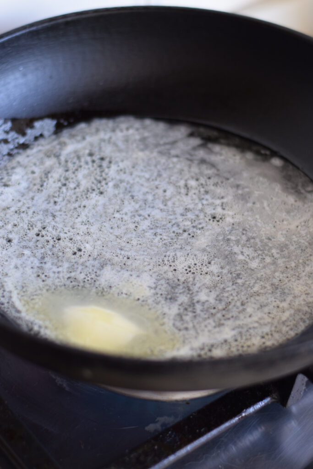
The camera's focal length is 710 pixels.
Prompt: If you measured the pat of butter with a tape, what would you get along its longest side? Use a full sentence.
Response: The longest side of the pat of butter is approximately 4.3 cm.

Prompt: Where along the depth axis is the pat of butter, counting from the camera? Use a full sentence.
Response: Along the camera's viewing axis, the pat of butter is 39.1 cm out.

